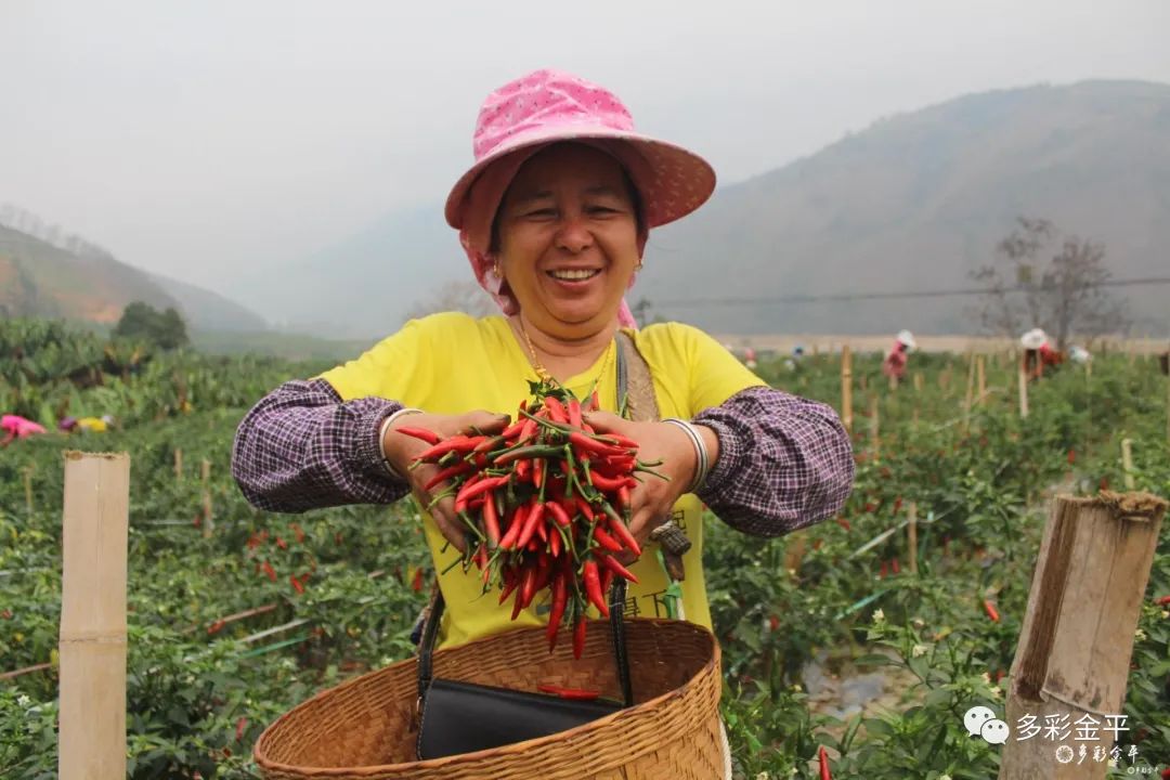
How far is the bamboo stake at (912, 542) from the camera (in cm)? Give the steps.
Opposite edges: (912, 501), (912, 574)
Physical size: about 32.4 cm
Apparent size = 574 - 501 = 73 px
Focal length: about 990 px
Distance = focal length * physical size / apparent size = 990 * 32.4 / 73 = 439.4 cm
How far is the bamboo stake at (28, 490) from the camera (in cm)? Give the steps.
Opposite edges: (26, 467), (30, 514)
Physical size: about 33.3 cm
Apparent size = sqrt((30 - 26)^2 + (514 - 467)^2) = 47 px
Distance = focal length * physical size / apparent size = 990 * 33.3 / 47 = 701.4 cm
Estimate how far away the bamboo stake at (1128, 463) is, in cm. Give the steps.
Opposite edges: (1124, 438), (1131, 490)
Physical size: about 21.2 cm
Apparent size = sqrt((1131 - 1124)^2 + (490 - 438)^2) = 52 px
Distance = focal length * physical size / apparent size = 990 * 21.2 / 52 = 403.6 cm
